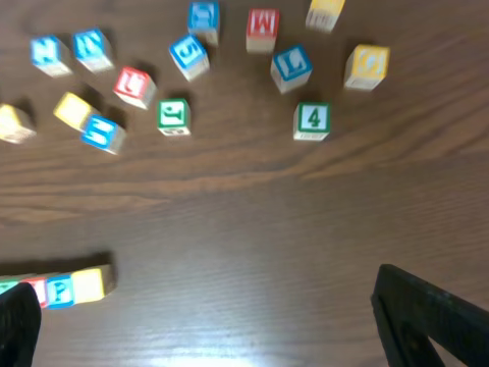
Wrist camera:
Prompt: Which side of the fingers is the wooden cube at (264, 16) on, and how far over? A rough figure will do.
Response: right 7 cm

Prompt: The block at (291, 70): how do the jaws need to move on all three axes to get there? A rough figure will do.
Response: right 9 cm / up 4 cm / forward 27 cm

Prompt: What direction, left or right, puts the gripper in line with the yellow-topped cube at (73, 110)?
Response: left

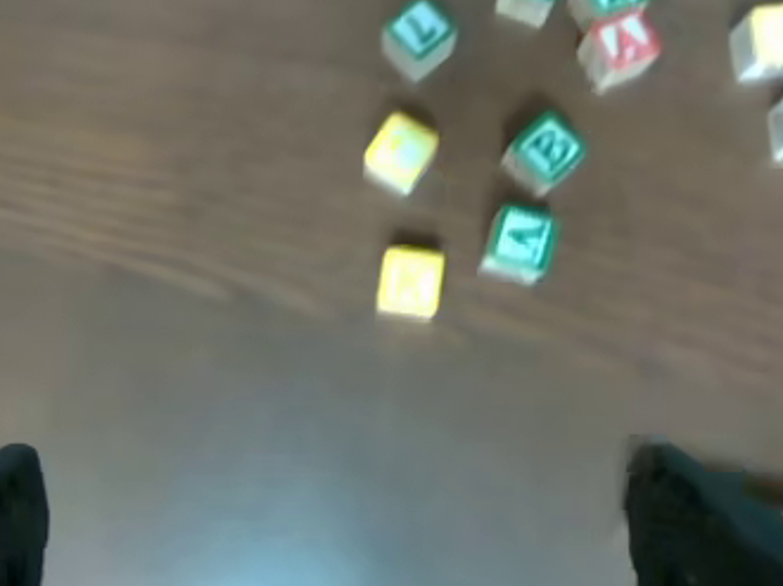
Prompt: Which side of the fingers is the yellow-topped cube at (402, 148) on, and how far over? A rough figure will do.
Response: right 4 cm

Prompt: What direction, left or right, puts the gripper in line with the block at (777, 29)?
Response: right

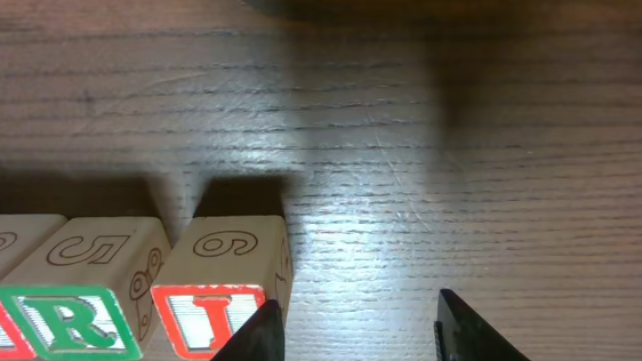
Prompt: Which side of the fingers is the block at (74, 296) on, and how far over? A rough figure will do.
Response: left 7 cm

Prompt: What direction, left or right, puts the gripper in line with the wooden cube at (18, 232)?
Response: left

